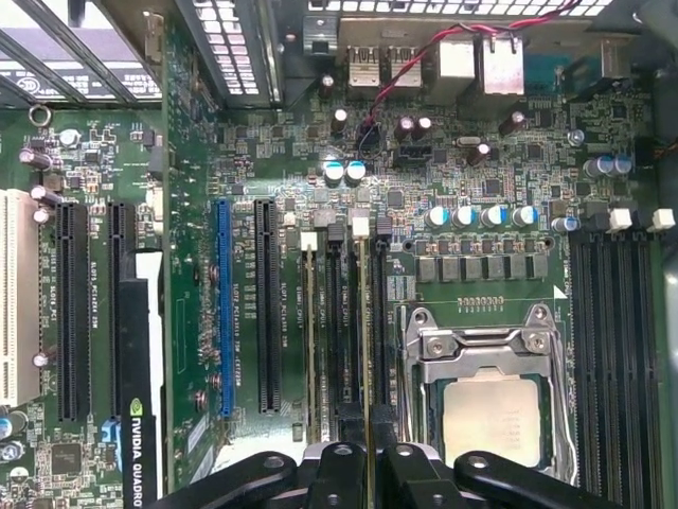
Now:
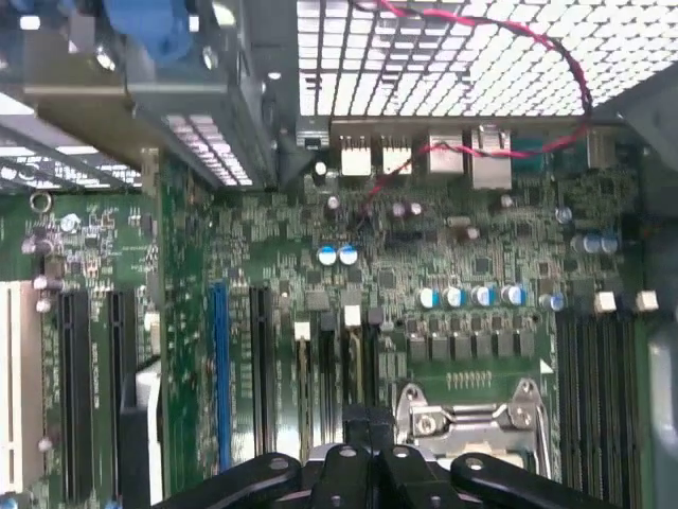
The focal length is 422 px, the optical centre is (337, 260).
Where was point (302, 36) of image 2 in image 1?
out of view
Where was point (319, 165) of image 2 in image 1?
[326, 80]
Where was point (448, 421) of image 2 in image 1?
[459, 345]
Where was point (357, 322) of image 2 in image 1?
[366, 233]
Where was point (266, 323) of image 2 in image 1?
[271, 238]
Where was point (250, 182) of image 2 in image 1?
[256, 92]
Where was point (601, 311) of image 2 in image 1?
[616, 227]
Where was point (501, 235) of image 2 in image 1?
[512, 158]
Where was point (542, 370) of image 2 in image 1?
[556, 296]
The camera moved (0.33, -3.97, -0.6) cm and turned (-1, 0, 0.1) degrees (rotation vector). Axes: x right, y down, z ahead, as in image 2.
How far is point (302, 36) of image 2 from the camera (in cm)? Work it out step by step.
In image 1: out of view, so can't triangulate
Depth ≈ 10.1 cm
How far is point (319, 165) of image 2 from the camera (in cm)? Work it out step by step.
In image 1: (326, 80)
Lens distortion: small
Without the rotation = (326, 80) rotated by (1, 0, -0.1) degrees = (326, 71)
Shift in y = 71 - 165 = -94 px
Pixels from centre = 71 - 260 = -189 px
Depth = (focal length · move down - pixels from centre · move ahead) / shift = (422 · (-3.97) - (-189) · (-0.6)) / (-94) = (-1675.34 - 113.4) / (-94) = -1788.74 / (-94) = 19.0 cm
